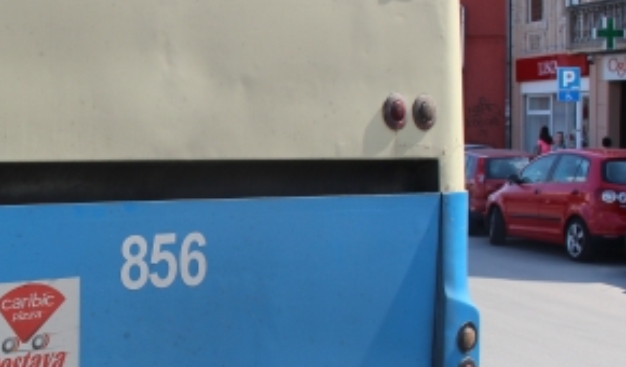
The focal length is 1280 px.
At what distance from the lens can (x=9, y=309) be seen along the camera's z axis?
322cm

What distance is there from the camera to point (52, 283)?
3.30 metres

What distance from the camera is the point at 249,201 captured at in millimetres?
3744

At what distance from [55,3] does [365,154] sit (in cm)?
118

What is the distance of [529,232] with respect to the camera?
2072cm

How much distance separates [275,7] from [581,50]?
30503mm

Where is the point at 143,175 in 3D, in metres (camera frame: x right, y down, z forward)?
(-0.47, -0.02, 3.52)

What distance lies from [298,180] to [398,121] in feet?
1.40

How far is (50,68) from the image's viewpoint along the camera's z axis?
10.7 ft

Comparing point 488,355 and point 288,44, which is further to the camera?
point 488,355

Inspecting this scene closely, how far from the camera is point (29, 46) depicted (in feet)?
10.6

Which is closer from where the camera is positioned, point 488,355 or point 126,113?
point 126,113

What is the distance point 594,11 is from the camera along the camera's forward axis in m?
32.5

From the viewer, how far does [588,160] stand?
19.7m

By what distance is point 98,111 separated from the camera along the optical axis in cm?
337

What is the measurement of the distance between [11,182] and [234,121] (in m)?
0.72

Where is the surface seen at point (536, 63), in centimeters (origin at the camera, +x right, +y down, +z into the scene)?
(605, -327, 3634)

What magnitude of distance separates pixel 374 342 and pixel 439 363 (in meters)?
0.29

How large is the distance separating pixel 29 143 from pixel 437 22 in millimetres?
1559

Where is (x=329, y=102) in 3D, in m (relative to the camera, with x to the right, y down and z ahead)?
(0.05, -0.25, 3.93)
